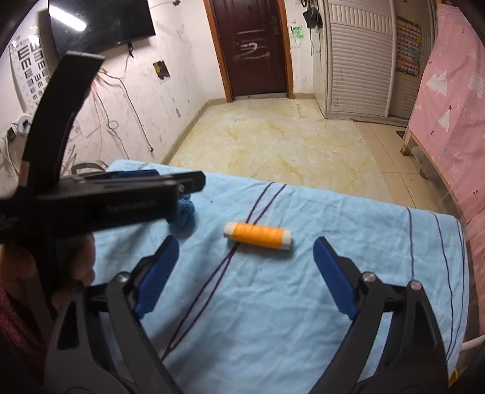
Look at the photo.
Roughly how long would you say the small orange cylinder seen at x=260, y=235 is?
(a) 9.1cm
(b) 5.7cm
b

Could you tell me how far apart the small orange cylinder seen at x=260, y=235 and the light blue cloth seen at x=272, y=328 really are?
(a) 13.1cm
(b) 7.7cm
(c) 4.5cm
(d) 2.7cm
b

I need the width of the small orange cylinder seen at x=260, y=235.
1.7cm.

